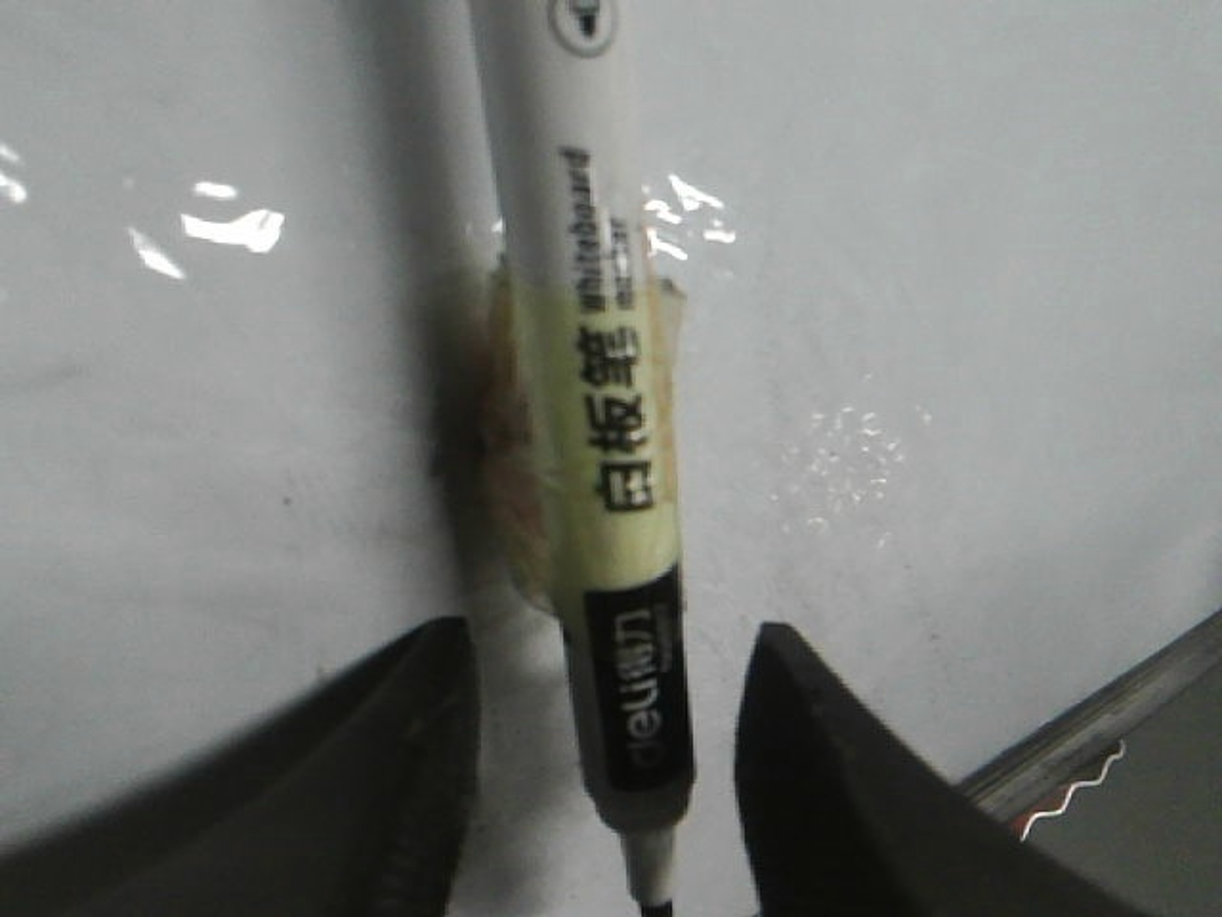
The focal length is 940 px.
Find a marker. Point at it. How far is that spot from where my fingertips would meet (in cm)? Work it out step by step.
Where the fingertips would meet: at (608, 688), depth ≈ 11.6 cm
Marker: at (554, 62), depth ≈ 8.3 cm
Forward = object depth - fingertip depth = 8.3 - 11.6 = -3.3 cm
Right of the fingertips ≈ -0.5 cm
Down from the fingertips ≈ -6.5 cm
Straight-line distance = √(forward² + right² + down²) = √((-3.3)² + (-0.5)² + (-6.5)²) = 7.3 cm
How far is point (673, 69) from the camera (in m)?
0.117
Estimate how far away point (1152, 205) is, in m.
0.201
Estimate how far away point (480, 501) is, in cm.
11.6
